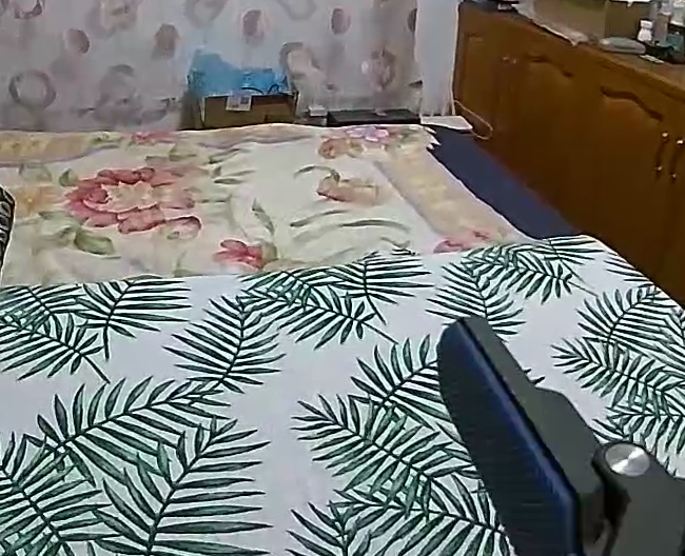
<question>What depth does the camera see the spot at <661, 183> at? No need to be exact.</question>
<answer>approximately 157 centimetres</answer>
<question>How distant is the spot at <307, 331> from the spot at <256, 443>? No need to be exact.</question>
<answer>approximately 12 centimetres</answer>
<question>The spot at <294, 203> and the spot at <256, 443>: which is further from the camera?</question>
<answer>the spot at <294, 203></answer>
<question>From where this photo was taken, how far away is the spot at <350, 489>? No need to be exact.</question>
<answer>approximately 34 centimetres</answer>
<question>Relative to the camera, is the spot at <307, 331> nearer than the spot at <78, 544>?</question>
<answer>nope</answer>
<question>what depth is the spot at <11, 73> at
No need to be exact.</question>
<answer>approximately 182 centimetres</answer>
